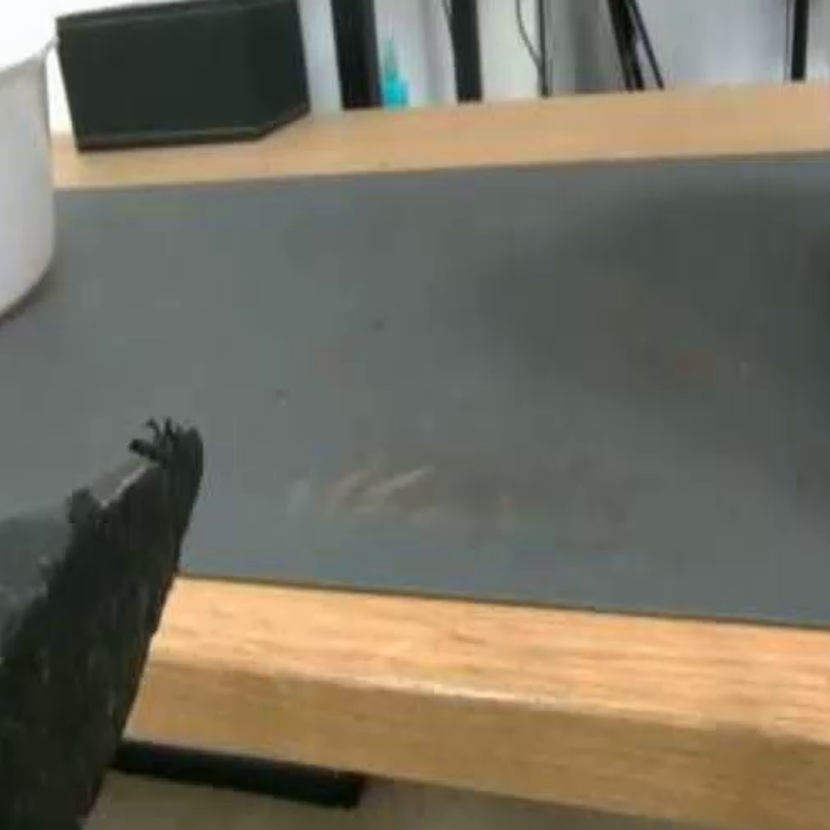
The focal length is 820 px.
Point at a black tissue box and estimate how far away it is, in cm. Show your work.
Location: (181, 72)
Edges: (66, 88), (302, 58)
Size in pixels = √((302 − 66)² + (88 − 58)²) = 238 px
Physical size ≈ 22.4 cm
Distance = focal length × physical size ÷ size in pixels = 820 × 22.4 ÷ 238 = 77.2 cm
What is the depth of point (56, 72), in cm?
91.8
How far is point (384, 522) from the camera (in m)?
0.242
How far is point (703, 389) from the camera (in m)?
0.284
